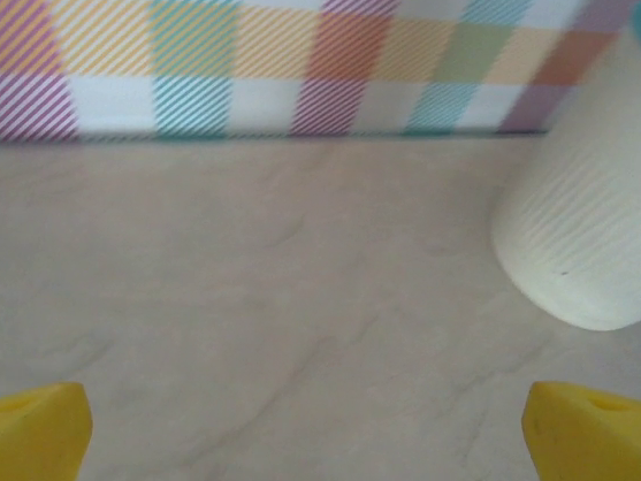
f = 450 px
The point at x=359, y=190 or the bin at x=587, y=211, which one's closer? Answer: the bin at x=587, y=211
Compare the point at x=561, y=22 with the point at x=206, y=321: which one is closer to the camera? Answer: the point at x=206, y=321
Determine whether the point at x=30, y=206 is positioned at a distance of less than 900 millimeters from the camera. Answer: yes
Compare the depth of the point at x=292, y=398 and the point at x=433, y=303; which is closer to the camera? Answer: the point at x=292, y=398
Compute the depth of the point at x=463, y=247 in camera coordinates. [millimeters] Answer: approximately 566 millimeters
dist the point at x=359, y=190 to the bin at x=587, y=211 in millimeters? Answer: approximately 250 millimeters
